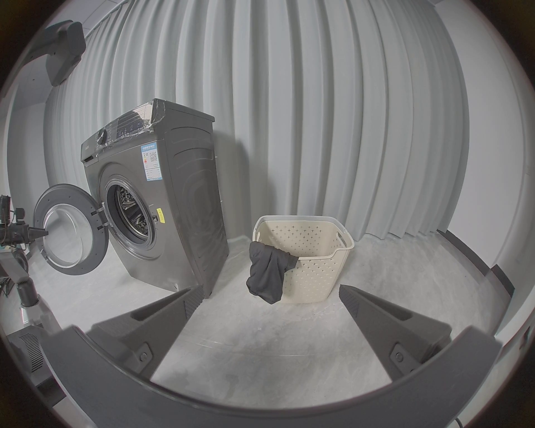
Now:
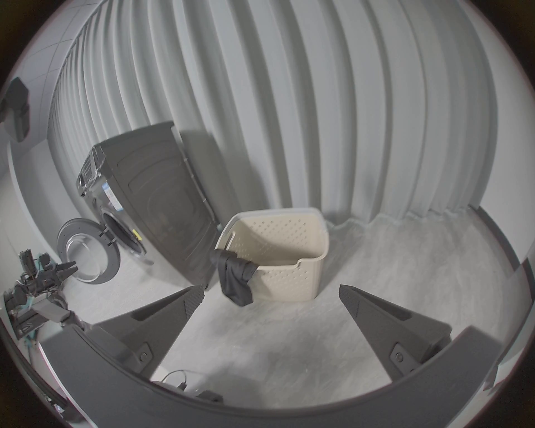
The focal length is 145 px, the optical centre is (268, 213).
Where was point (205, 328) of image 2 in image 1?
[214, 337]
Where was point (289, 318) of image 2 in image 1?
[307, 318]
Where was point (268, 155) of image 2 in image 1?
[289, 172]
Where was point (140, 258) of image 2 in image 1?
[137, 251]
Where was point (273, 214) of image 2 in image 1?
[295, 220]
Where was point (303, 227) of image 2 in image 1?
[318, 234]
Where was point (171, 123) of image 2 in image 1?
[213, 118]
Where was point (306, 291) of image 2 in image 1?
[325, 287]
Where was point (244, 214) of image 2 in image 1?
[269, 218]
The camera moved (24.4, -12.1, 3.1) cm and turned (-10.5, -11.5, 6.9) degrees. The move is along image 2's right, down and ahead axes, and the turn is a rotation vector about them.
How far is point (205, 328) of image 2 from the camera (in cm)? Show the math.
Match in image 1: (214, 337)
Lens distortion: too large to triangulate
Depth by eye ≈ 55.3 cm
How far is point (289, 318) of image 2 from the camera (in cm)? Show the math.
Match in image 1: (307, 318)
Lens distortion: too large to triangulate
Depth by eye ≈ 54.2 cm
